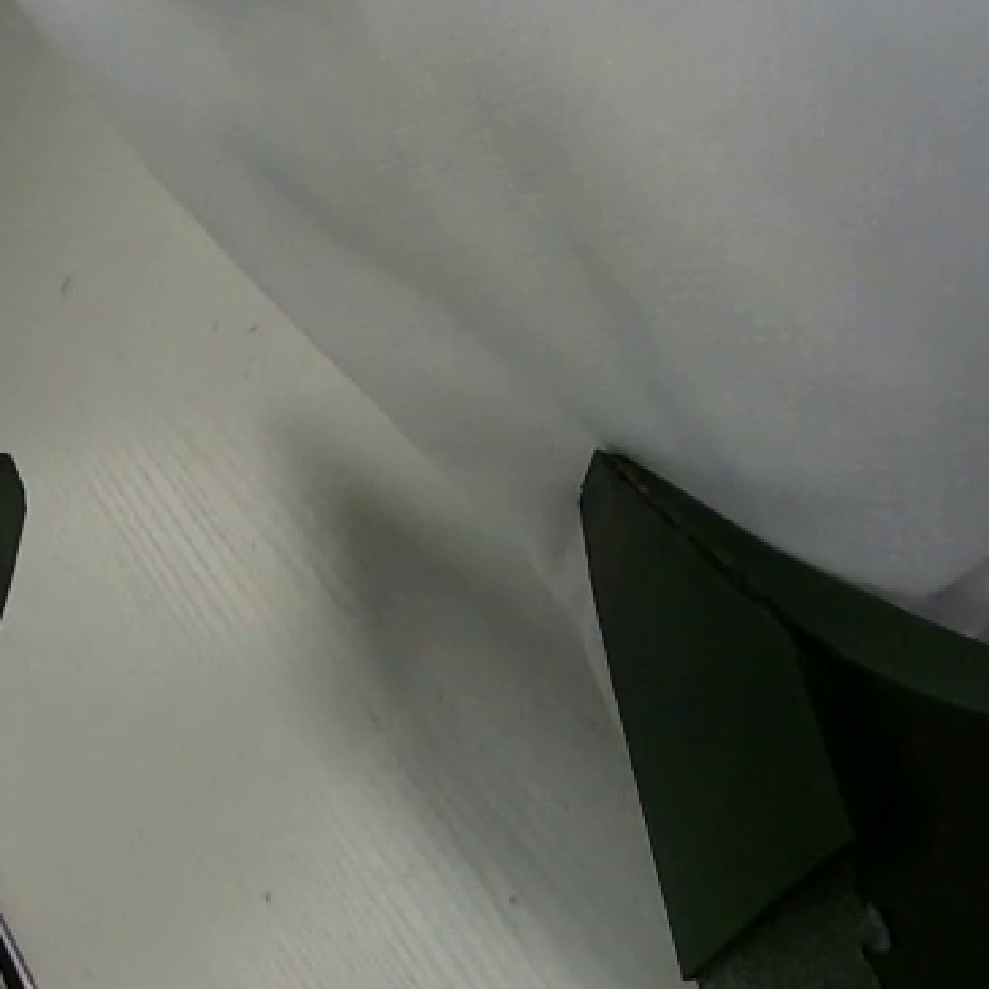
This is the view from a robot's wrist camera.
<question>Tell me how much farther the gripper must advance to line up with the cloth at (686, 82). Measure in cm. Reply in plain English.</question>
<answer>About 3.0 centimetres, forward only.</answer>
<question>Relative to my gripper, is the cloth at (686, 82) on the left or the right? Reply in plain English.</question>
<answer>Right, as far as I can tell.</answer>
